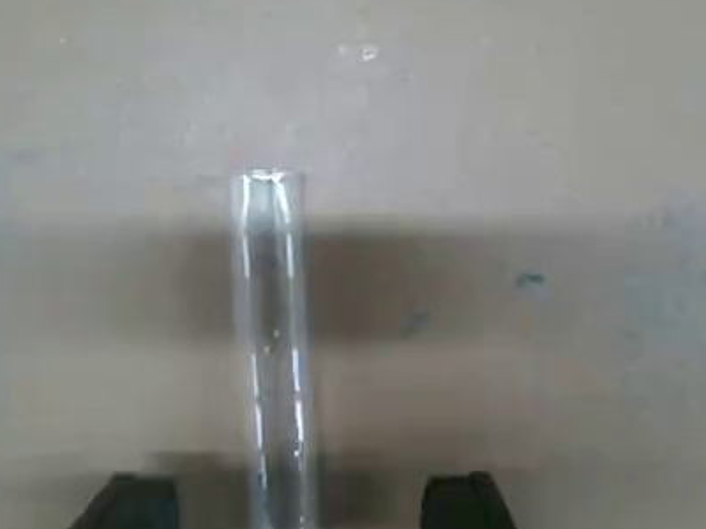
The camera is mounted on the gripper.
If you measured straight from the spot at [403, 115] to the spot at [532, 166] with a ruler, what would you get? Tell me briefly.
Answer: 3.5 cm
Report the depth value at the spot at [532, 166]. Tell me briefly.
Answer: Roughly 17.3 cm from the viewpoint.
At what distance from the camera does the spot at [703, 11] appear? Tell me briefly.
Answer: It's about 17.2 cm away.
How distant is the spot at [703, 11] from the spot at [493, 311]? Tell me briefly.
Answer: Approximately 9.2 cm.
Find the distance between the spot at [442, 320] and the camera. Tell me briefly.
Answer: Depth: 17.5 cm.
Report the point-to-point distance between the spot at [267, 325] and the spot at [445, 327]. Tell me briefly.
Answer: They're about 4.6 cm apart.
